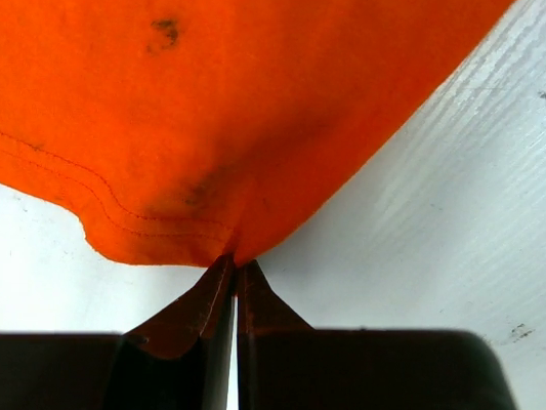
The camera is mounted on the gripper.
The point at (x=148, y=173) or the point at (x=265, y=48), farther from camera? the point at (x=148, y=173)
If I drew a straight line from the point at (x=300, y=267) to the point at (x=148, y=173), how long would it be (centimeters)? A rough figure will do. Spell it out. six centimetres
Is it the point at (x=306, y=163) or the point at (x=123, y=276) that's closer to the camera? the point at (x=306, y=163)
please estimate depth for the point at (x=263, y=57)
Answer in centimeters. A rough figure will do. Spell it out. eleven centimetres
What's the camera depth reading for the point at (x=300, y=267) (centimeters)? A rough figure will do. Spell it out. fifteen centimetres
